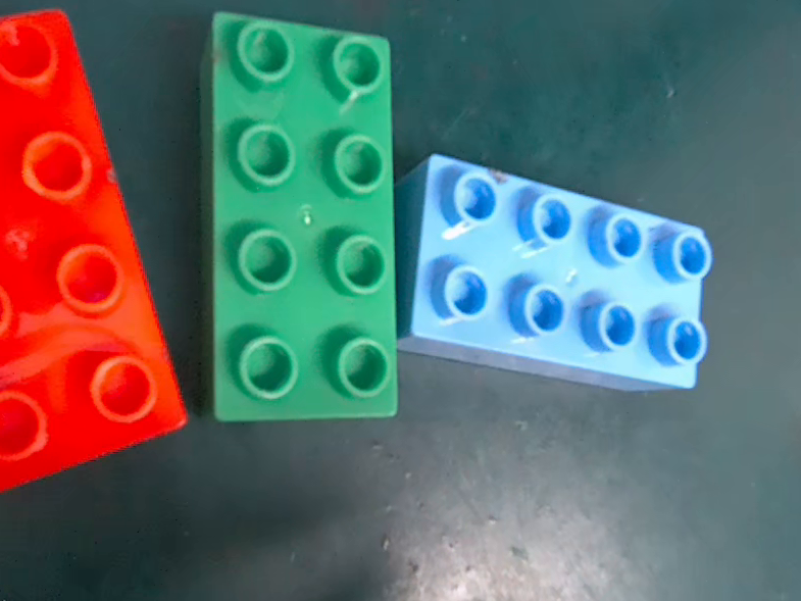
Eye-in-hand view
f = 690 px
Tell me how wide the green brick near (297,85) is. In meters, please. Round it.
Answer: Around 0.03 m, I'd say.
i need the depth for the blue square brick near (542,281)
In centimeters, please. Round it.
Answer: Estimated at 13 cm.
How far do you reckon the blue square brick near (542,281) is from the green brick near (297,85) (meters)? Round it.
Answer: Roughly 0.05 m in a straight line.
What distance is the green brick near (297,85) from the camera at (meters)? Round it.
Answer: About 0.11 m from the camera.
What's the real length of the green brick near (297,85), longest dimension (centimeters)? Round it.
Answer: Probably 6 cm.
